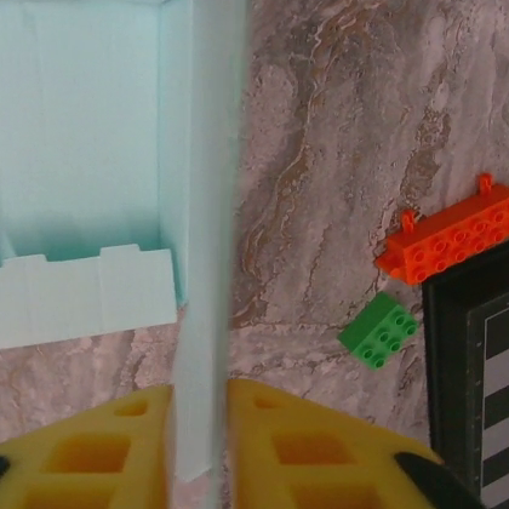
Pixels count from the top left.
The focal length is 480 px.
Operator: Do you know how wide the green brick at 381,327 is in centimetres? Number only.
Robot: 4.6
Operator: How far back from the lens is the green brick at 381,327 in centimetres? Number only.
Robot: 32.8
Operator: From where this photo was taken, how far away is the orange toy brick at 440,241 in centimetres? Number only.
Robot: 30.8
